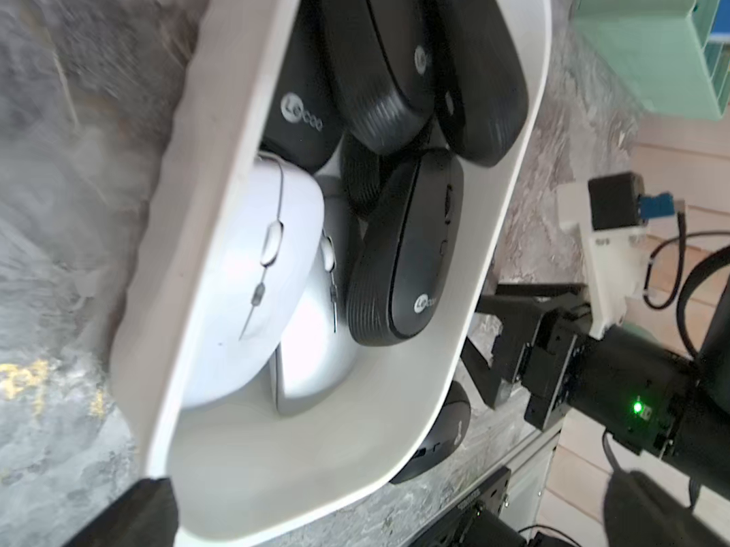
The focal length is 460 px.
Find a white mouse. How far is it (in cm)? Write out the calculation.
Position in the image: (272, 243)
Edge pixels: (206, 403), (304, 172)
Apparent size = sqrt((304 - 206)^2 + (403 - 172)^2) = 251 px
Physical size ≈ 8.5 cm
Depth = focal length * physical size / apparent size = 460 * 8.5 / 251 = 15.6 cm
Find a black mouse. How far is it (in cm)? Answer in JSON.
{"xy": [444, 438], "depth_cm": 34.8}
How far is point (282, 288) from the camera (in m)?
0.170
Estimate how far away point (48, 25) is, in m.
0.135
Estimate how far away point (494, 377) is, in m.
0.285
